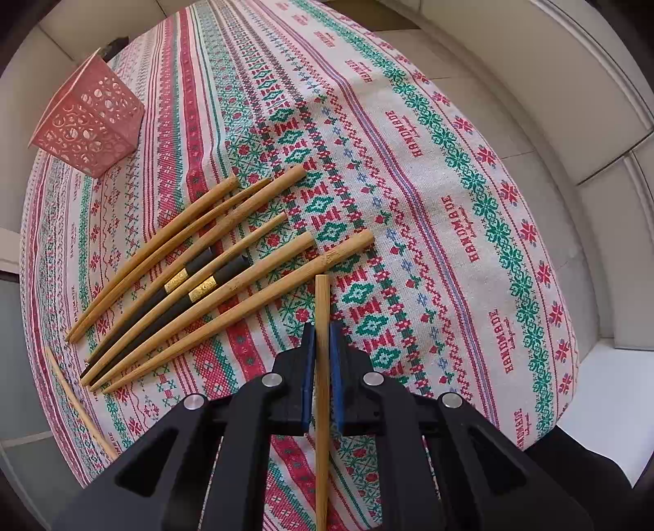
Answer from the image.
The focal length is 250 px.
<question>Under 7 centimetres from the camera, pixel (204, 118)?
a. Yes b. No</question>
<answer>b</answer>
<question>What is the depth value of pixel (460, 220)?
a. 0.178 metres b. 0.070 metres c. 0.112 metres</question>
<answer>c</answer>
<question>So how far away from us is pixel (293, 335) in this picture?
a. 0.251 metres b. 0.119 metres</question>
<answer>b</answer>
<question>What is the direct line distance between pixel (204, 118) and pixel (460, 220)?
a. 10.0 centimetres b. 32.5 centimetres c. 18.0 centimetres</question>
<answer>c</answer>
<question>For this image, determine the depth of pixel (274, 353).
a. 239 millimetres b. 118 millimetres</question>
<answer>b</answer>
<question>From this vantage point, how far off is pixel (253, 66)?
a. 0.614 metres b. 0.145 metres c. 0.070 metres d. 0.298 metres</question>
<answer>b</answer>
